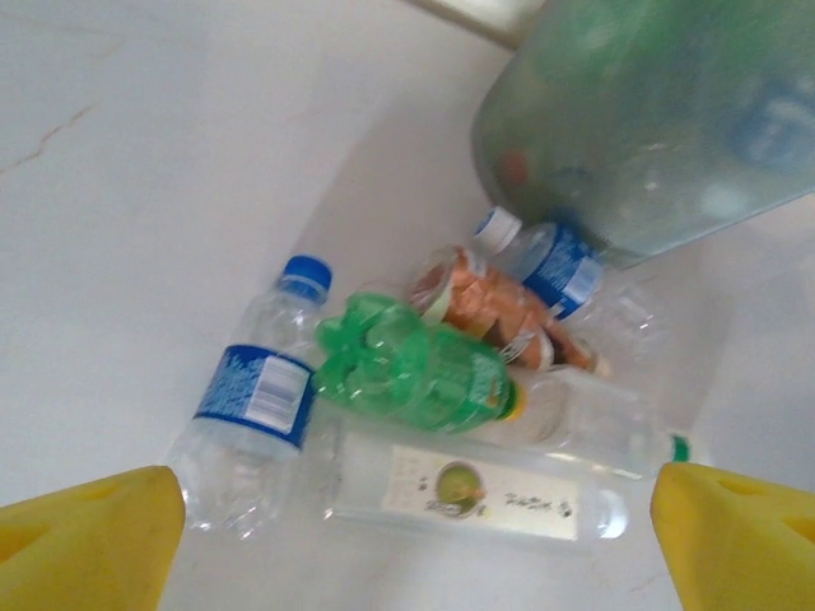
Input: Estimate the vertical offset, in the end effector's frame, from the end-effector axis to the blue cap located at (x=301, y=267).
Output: down by 4 cm
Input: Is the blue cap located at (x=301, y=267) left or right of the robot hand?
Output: left
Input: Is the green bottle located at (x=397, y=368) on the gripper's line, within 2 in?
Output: no
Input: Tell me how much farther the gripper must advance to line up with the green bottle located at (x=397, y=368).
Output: 14 cm
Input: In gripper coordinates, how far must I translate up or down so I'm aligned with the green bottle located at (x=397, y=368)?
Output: down by 6 cm
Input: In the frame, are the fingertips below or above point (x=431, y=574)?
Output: above
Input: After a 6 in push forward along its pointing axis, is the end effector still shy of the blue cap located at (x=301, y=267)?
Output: yes
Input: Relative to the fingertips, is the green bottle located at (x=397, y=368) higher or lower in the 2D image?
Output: higher
